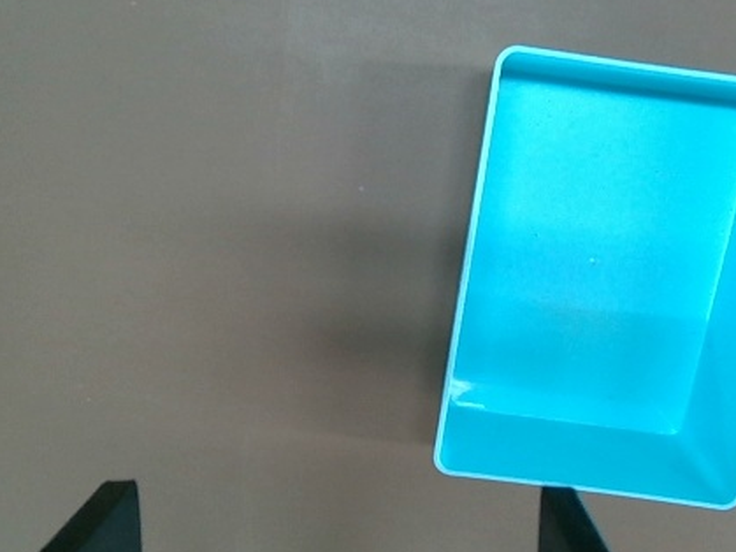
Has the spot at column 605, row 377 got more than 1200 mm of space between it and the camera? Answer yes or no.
No
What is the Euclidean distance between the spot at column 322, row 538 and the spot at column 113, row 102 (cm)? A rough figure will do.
44 cm
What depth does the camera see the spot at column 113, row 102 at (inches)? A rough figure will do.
22 in
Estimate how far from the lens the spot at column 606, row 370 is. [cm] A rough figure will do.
60 cm
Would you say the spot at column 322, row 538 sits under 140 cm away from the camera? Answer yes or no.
Yes
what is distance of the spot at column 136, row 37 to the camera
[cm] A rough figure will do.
55 cm
